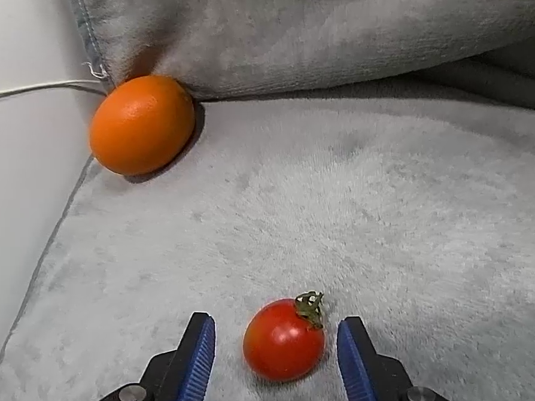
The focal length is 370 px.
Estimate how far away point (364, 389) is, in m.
0.083
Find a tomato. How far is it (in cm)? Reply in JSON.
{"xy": [285, 349], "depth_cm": 13.0}
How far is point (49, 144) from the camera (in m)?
0.273
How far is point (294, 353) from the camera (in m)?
0.130
